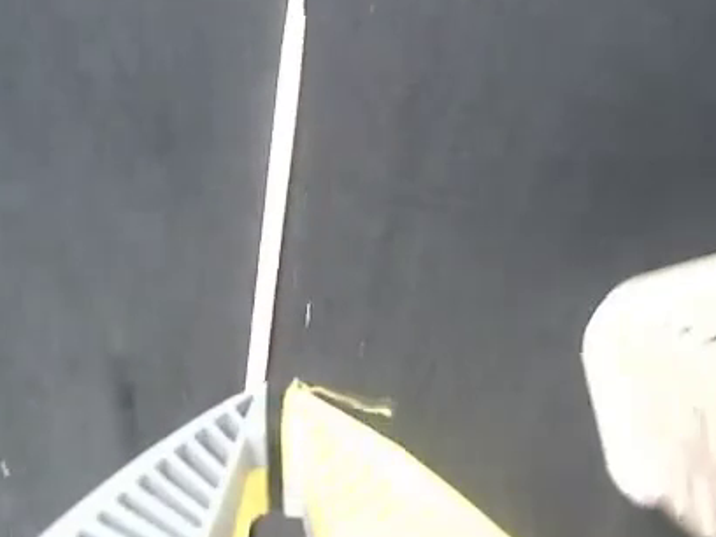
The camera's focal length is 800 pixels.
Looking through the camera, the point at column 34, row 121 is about 25 centimeters away.
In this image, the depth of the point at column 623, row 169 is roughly 27 centimeters.
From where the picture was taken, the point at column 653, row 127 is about 27 centimeters away.
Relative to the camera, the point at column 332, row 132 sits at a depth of 26 centimeters.
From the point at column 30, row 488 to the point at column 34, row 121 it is 12 centimeters.
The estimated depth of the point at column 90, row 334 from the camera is 26 centimeters.
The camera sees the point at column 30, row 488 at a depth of 26 centimeters.
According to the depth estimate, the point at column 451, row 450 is 27 centimeters from the camera.
